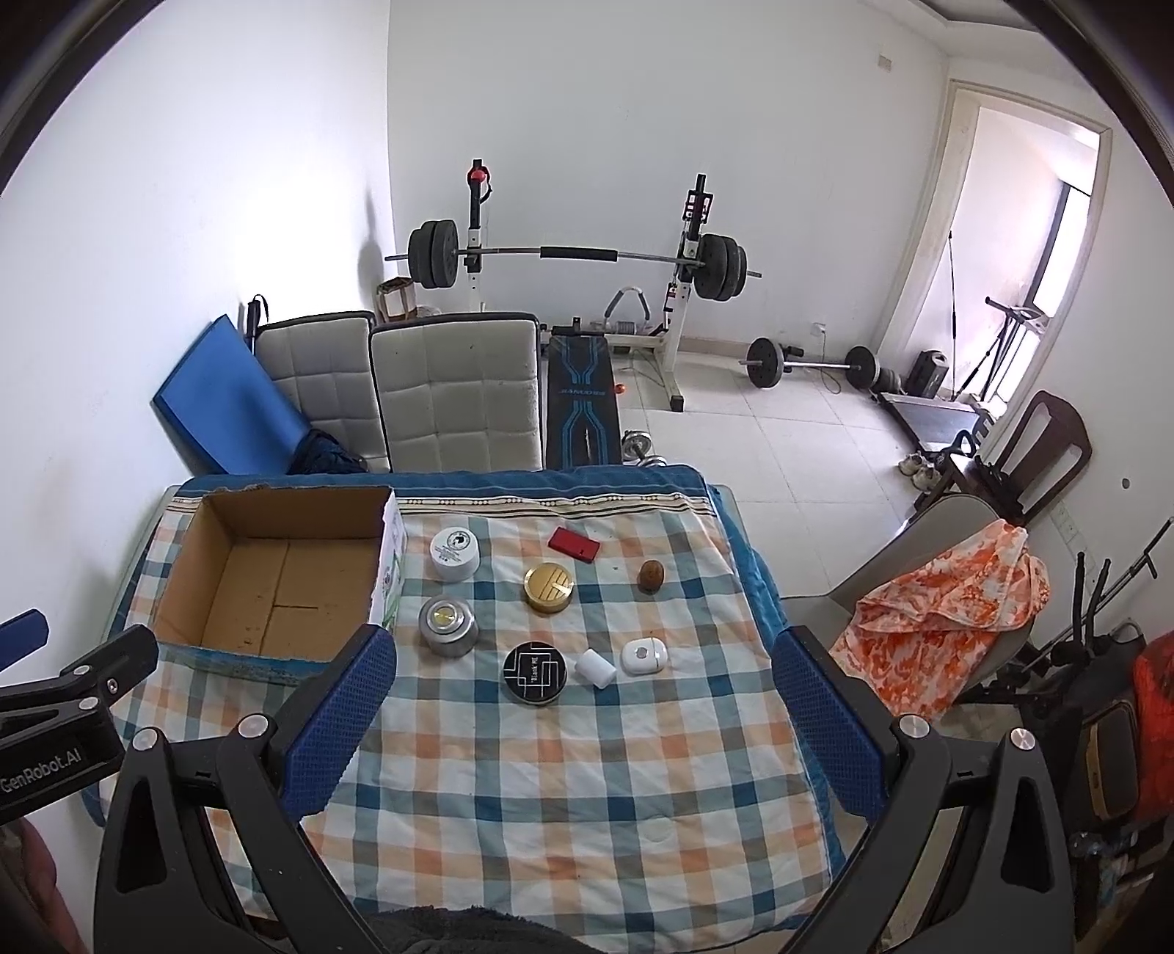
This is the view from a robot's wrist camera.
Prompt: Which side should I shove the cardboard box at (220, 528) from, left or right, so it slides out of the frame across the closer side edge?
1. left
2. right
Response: 2

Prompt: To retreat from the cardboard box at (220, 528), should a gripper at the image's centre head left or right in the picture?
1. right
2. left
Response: 1

